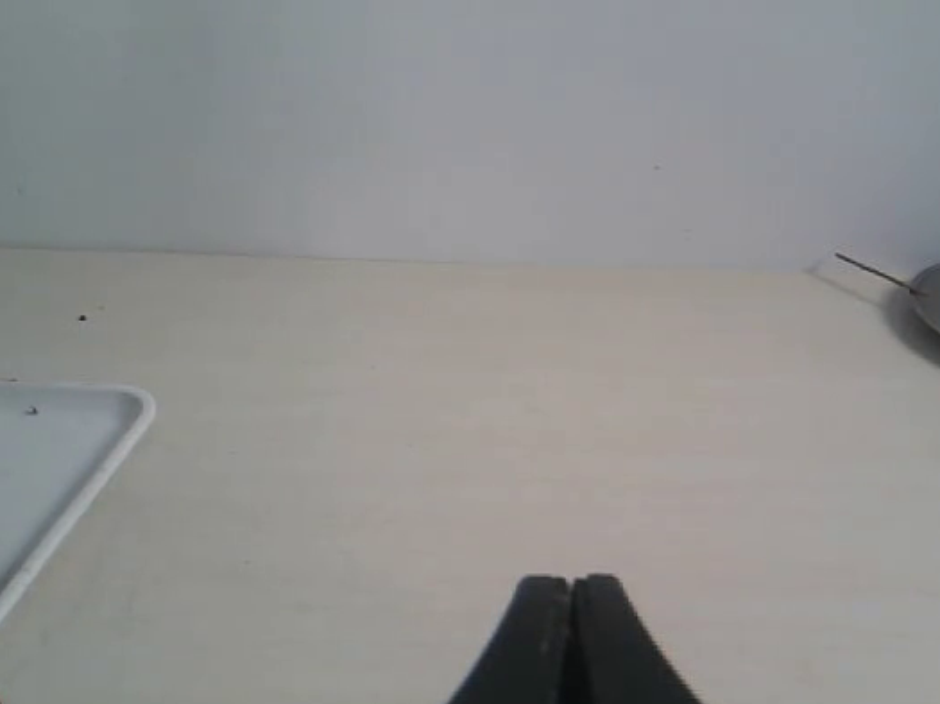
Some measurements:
Input: Moving forward 30 in along where it's aimed, does the hand stay short of the white tray located at [61, 437]?
Output: No
Input: Sideways, where's the white tray located at [61, 437] compared to the fingertips? [inches] A rough figure will do. Reply in plain English.
Output: About 10 in left.
